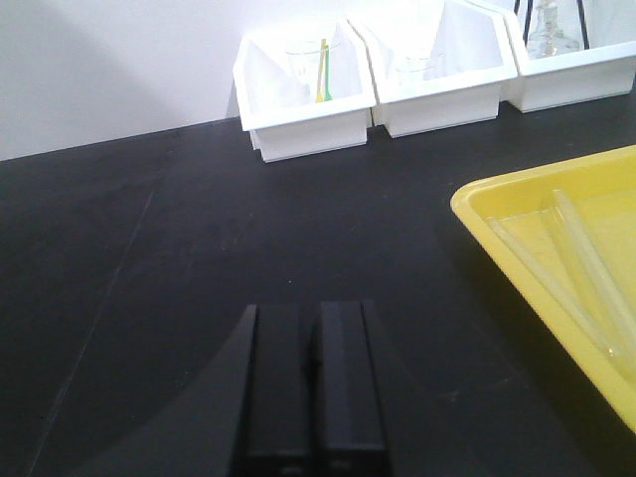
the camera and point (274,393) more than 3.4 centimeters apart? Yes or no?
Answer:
Yes.
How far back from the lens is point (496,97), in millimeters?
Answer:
575 millimeters.
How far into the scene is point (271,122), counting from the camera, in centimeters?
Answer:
55.4 centimeters.
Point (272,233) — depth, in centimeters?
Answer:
46.2 centimeters.
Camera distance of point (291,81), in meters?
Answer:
0.707 meters.
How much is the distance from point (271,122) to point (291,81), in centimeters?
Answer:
17.8 centimeters.
